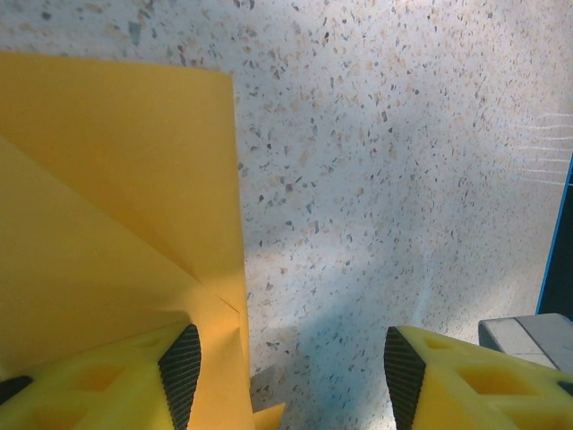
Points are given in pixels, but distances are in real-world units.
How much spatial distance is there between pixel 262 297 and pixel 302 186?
0.127 ft

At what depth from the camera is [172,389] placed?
0.244 ft

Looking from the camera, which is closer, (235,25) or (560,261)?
(235,25)

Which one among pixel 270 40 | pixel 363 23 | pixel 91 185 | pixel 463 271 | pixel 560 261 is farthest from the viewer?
pixel 560 261

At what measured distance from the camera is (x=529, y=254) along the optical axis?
405 mm

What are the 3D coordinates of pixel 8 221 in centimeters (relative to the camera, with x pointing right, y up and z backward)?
(-5.1, -0.1, -6.3)

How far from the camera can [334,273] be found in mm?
139

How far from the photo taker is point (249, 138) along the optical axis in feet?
0.324

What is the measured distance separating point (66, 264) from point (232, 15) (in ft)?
0.231

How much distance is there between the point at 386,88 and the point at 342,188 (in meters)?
0.046

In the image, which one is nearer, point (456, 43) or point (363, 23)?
point (363, 23)

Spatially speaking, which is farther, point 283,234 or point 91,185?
point 283,234

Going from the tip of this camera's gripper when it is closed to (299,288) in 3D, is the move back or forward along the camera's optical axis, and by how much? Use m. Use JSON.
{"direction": "forward", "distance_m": 0.033}

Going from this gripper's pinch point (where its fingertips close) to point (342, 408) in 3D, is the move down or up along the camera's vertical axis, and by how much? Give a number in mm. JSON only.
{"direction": "down", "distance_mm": 57}

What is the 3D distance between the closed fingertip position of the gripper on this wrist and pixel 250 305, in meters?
0.022

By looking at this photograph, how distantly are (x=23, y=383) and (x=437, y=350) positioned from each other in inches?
3.11

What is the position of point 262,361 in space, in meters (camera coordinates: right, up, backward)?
(-0.008, -0.050, -0.119)

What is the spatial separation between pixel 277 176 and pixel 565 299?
0.664 m

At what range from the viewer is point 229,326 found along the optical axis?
10.2cm

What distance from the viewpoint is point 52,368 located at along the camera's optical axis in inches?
2.58

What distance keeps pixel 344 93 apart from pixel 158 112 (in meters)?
0.070

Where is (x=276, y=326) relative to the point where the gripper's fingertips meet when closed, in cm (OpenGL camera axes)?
(-0.5, -0.5, -2.8)

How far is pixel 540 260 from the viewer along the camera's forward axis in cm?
46.3

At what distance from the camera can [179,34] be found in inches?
3.13

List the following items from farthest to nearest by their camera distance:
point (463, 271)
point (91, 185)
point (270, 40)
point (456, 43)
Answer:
point (463, 271)
point (456, 43)
point (270, 40)
point (91, 185)

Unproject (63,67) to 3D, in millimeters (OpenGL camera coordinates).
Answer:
(-41, 27, -63)

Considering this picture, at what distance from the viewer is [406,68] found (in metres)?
0.148
